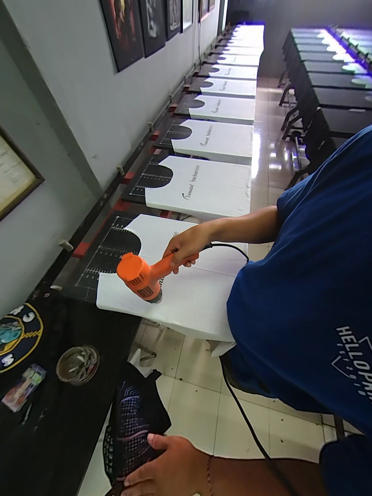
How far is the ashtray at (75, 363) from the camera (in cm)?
51.9
